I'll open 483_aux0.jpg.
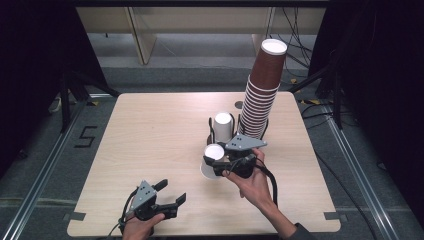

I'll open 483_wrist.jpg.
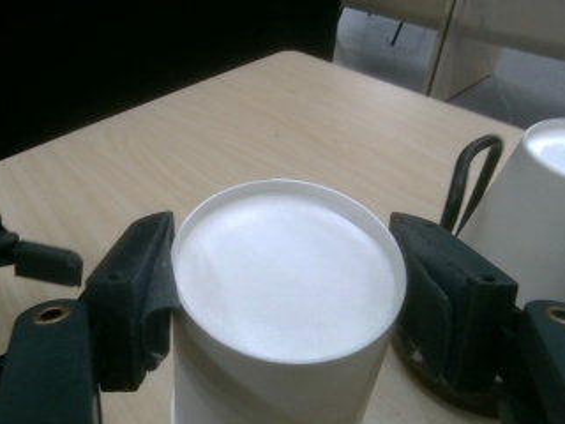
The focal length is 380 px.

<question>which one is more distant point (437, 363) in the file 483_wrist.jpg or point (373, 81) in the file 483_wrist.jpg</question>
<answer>point (373, 81) in the file 483_wrist.jpg</answer>
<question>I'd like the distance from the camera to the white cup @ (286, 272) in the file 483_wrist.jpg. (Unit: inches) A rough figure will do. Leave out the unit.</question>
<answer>3</answer>
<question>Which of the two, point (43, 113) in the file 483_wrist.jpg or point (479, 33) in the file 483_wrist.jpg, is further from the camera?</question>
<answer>point (479, 33) in the file 483_wrist.jpg</answer>
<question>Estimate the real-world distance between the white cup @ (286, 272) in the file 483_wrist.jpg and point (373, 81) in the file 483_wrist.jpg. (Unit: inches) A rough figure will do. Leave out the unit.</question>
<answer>21</answer>
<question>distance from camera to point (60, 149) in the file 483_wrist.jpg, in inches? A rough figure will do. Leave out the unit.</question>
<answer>17</answer>
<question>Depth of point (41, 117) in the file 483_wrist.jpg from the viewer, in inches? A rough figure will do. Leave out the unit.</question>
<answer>27</answer>
